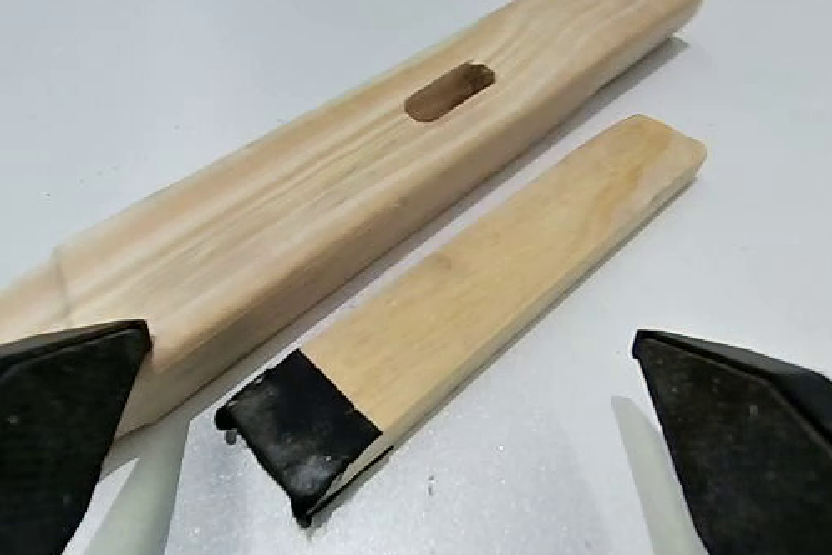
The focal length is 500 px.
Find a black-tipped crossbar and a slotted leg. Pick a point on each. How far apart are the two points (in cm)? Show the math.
Black-tipped crossbar: at (500, 271), depth ≈ 12.4 cm
Slotted leg: at (350, 171), depth ≈ 13.1 cm
Offset in the image plane ≈ 4.6 cm
Depth offset = 13.1 − 12.4 = 0.7 cm
Straight-line distance = √(offset in the image plane² + depth offset²) = √(4.6² + 0.7²) = 4.7 cm
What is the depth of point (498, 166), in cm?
15.4
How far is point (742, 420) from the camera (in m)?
0.071
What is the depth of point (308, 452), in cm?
9.9
